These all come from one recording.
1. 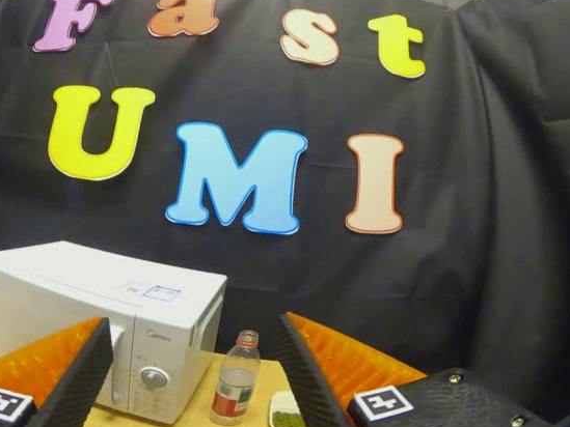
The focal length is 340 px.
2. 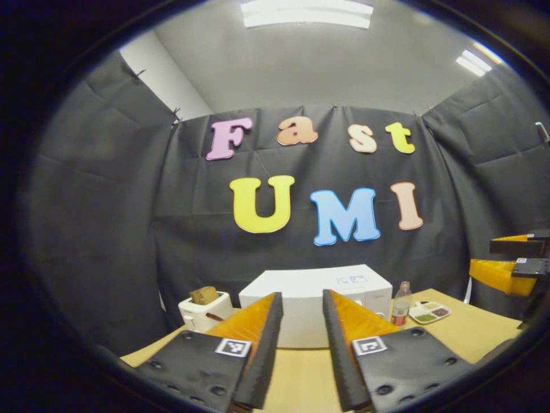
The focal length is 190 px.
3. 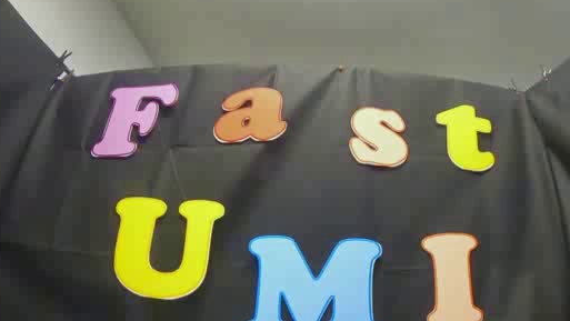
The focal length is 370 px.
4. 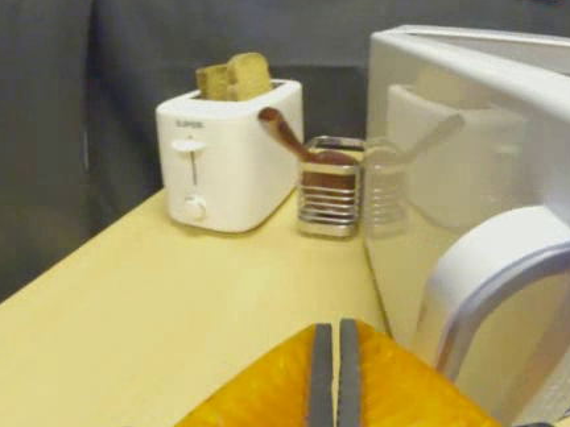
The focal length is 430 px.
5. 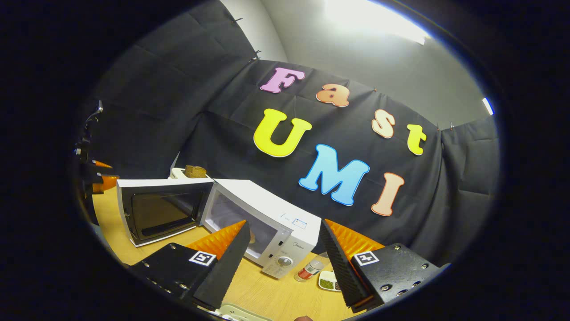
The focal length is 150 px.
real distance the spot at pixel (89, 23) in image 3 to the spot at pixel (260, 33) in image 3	1227 mm.
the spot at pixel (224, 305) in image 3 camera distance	827 mm.
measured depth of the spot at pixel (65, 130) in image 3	1199 mm.
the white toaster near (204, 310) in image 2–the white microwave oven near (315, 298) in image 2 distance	395 mm.
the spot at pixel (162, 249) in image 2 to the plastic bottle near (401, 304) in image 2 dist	1210 mm.
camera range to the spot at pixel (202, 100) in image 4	536 mm.
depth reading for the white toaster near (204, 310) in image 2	510 mm.
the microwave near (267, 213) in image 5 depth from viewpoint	390 mm.
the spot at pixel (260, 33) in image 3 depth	2429 mm.
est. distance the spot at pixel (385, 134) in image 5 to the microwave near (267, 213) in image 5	845 mm.
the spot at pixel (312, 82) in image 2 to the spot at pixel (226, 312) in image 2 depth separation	1286 mm.
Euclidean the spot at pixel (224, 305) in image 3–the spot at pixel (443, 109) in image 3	923 mm.
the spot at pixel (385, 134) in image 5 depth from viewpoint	721 mm.
